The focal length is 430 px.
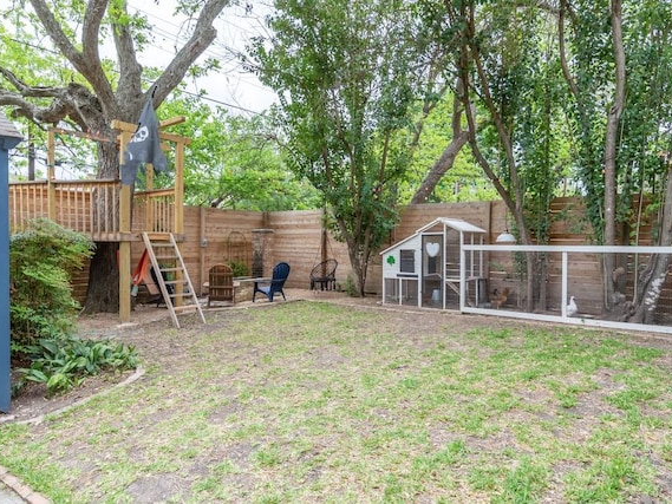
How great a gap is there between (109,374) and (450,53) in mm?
6549

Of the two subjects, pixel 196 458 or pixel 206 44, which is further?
pixel 206 44

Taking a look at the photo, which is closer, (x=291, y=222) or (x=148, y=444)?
(x=148, y=444)

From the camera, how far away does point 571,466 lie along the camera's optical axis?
2343 mm

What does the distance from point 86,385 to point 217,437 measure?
1.86 metres

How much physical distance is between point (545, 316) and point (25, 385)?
21.4 ft

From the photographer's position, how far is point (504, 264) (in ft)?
24.5

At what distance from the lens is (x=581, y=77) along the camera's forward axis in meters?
6.43

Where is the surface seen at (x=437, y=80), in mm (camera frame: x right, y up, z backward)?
(1915, 3225, -8137)

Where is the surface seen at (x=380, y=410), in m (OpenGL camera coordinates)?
(0.33, -1.17, -3.20)

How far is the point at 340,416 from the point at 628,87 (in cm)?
618

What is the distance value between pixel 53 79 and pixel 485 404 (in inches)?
615

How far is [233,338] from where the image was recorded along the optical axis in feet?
18.8

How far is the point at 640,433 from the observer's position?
2727 millimetres

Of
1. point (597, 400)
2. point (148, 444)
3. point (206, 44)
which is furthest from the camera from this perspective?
point (206, 44)

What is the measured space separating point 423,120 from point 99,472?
38.4 ft

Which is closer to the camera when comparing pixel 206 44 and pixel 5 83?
pixel 206 44

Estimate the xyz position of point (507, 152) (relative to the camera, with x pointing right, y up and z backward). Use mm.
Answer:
(2885, 1670, -7247)

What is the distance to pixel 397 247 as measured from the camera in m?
8.08

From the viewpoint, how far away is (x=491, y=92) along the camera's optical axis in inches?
288

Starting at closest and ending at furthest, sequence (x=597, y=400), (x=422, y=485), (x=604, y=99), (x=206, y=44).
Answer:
(x=422, y=485) < (x=597, y=400) < (x=604, y=99) < (x=206, y=44)

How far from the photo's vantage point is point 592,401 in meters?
3.29

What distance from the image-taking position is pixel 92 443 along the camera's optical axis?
110 inches
